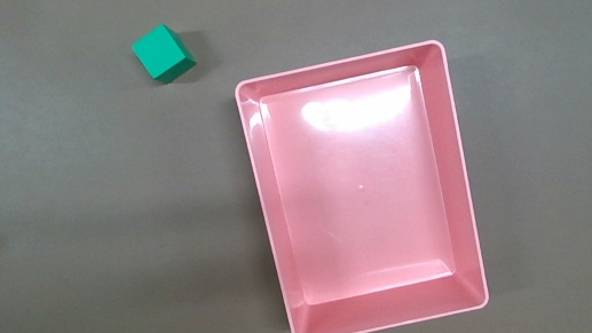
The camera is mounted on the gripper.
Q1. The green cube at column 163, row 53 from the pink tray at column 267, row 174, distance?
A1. 0.196 m

